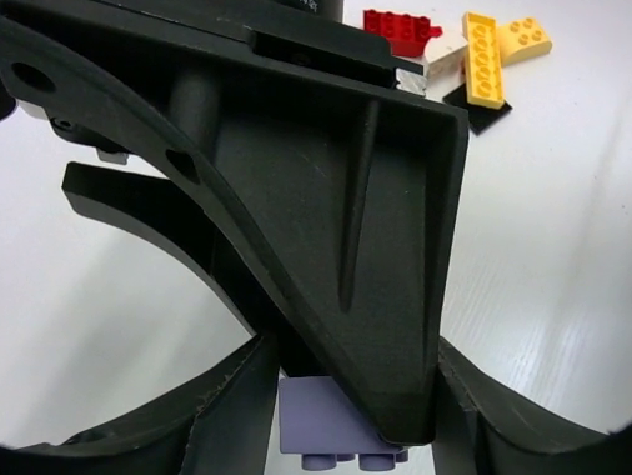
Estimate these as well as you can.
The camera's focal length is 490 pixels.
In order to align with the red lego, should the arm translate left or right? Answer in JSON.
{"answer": "right"}

